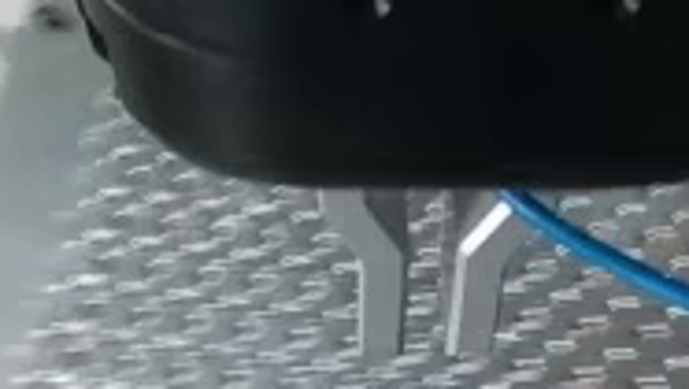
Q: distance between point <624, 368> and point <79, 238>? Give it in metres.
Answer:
0.211 m
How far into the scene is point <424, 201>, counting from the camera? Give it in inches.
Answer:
16.9 in
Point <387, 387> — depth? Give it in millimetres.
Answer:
389 mm
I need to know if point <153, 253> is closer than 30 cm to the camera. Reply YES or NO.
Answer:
NO
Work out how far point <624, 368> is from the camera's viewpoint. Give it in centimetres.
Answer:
38.2 cm
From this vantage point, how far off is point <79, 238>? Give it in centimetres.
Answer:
43.8 cm
